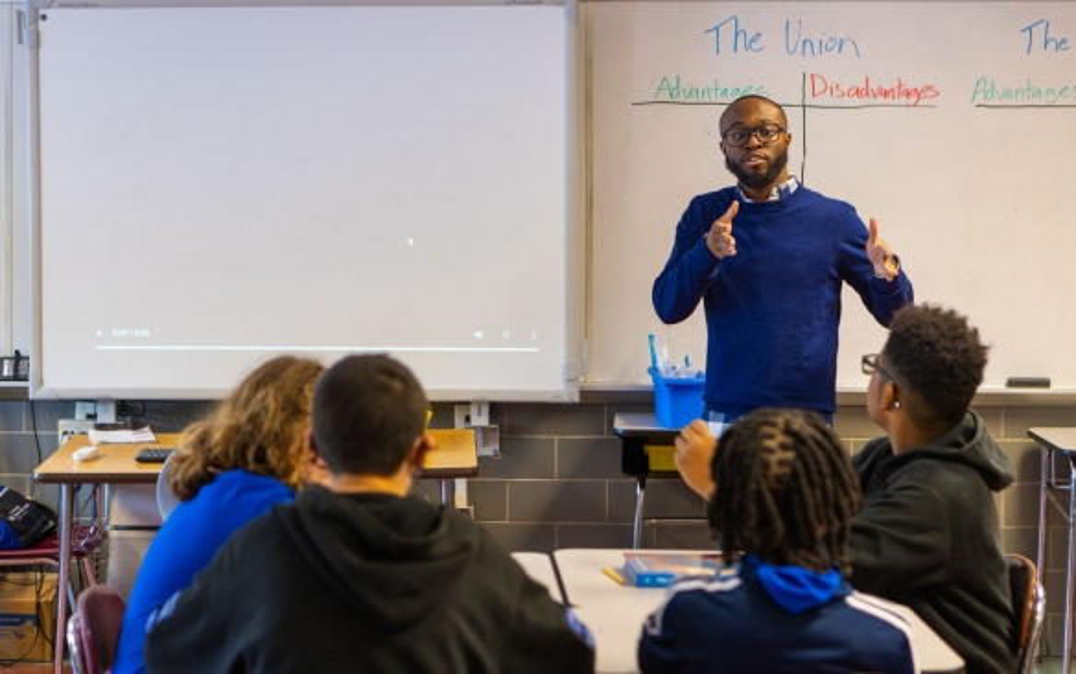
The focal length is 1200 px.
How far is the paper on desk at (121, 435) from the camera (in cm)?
394.3
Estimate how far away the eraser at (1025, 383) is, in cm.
414.5
